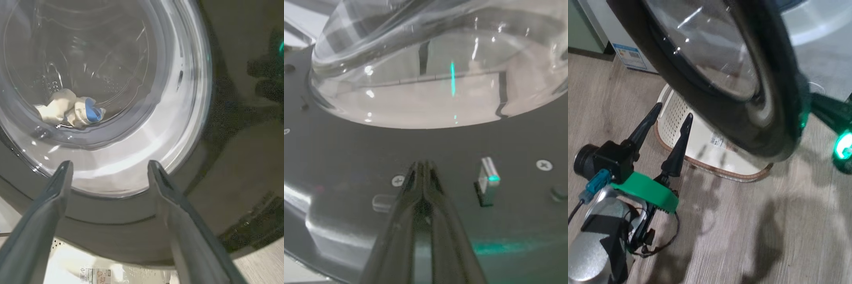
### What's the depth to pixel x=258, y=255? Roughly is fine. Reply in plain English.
Approximately 66 centimetres.

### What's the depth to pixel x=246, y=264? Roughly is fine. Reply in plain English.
Approximately 63 centimetres.

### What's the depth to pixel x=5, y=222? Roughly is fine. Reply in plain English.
Approximately 47 centimetres.

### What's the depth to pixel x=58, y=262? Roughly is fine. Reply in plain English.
Approximately 49 centimetres.

